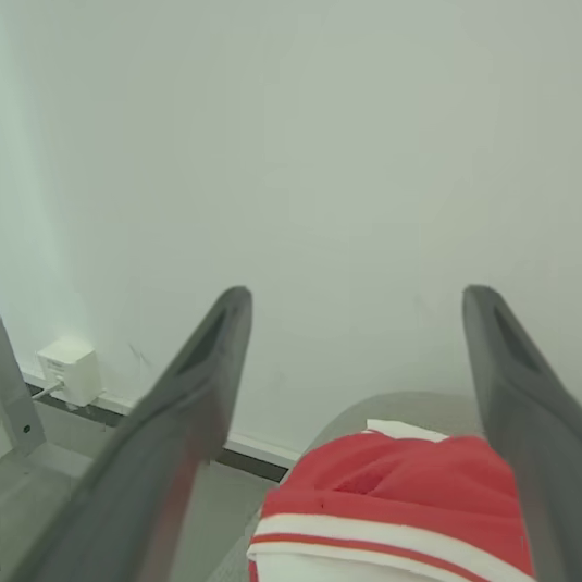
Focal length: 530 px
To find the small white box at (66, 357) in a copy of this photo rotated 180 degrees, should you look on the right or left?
Right

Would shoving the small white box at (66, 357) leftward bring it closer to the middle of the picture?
No

